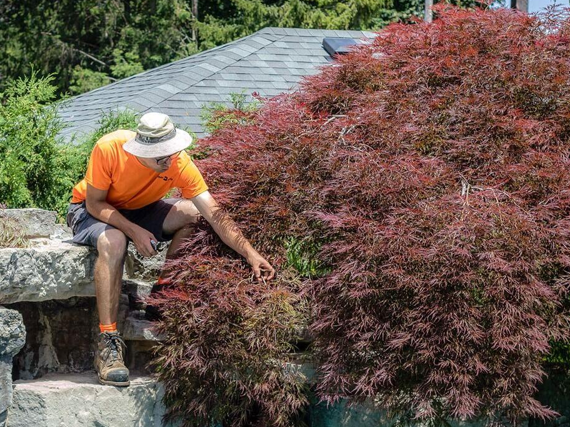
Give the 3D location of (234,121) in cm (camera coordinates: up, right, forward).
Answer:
(60, -33, 628)

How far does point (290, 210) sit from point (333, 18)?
43.4 feet

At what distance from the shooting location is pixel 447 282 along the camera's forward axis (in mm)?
4756

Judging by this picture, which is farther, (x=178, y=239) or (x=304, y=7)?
(x=304, y=7)

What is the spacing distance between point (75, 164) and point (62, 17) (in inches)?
508

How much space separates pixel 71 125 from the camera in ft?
29.0

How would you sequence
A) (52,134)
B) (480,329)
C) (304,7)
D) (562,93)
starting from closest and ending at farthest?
1. (480,329)
2. (562,93)
3. (52,134)
4. (304,7)

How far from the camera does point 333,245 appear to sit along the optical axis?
506cm

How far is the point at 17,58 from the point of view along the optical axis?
19148 millimetres

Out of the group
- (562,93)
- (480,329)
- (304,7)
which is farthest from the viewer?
(304,7)

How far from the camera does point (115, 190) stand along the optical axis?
5.40 meters

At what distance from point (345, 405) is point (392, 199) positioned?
4.16 ft

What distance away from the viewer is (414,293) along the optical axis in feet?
15.8

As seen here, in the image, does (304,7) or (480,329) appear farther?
(304,7)

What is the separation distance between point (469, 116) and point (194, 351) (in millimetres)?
2013

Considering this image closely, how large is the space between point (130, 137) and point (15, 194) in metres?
2.07

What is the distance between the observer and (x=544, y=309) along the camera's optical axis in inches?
198

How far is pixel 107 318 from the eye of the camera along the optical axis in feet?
17.3

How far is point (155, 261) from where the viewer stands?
6.11m

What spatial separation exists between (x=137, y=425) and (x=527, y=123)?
9.04ft

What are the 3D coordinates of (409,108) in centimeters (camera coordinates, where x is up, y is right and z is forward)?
(60, 71, 557)

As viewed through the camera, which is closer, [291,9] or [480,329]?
[480,329]

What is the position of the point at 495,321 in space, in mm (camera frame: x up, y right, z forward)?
(-528, 1028, 4768)
